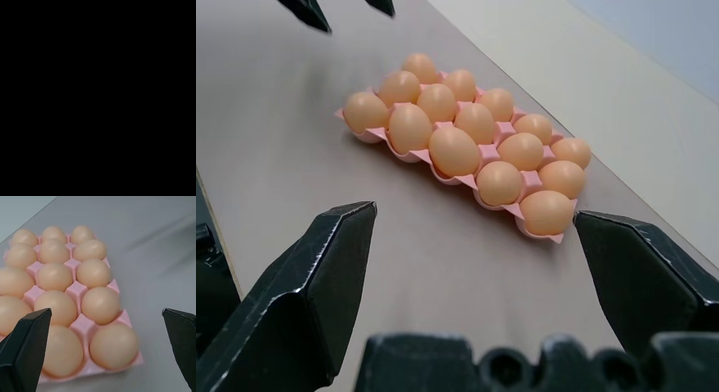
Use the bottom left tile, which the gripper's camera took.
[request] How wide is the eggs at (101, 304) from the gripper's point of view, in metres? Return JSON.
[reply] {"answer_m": 0.039}
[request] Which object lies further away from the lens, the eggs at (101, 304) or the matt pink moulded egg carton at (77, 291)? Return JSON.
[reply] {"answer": "matt pink moulded egg carton"}
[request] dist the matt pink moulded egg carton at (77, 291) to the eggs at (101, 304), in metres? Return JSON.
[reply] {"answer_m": 0.038}
